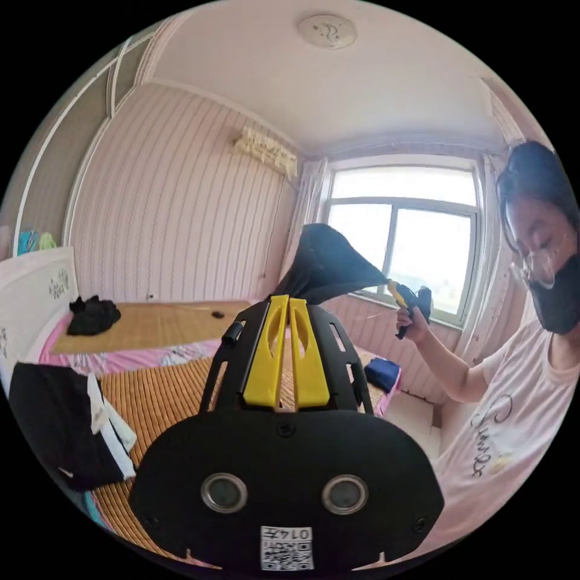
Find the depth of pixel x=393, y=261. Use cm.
183
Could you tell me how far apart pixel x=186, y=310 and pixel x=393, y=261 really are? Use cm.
237
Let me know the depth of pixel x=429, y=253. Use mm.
1567
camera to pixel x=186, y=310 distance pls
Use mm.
1477
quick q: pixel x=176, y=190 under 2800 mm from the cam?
yes
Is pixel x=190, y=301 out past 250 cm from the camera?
no
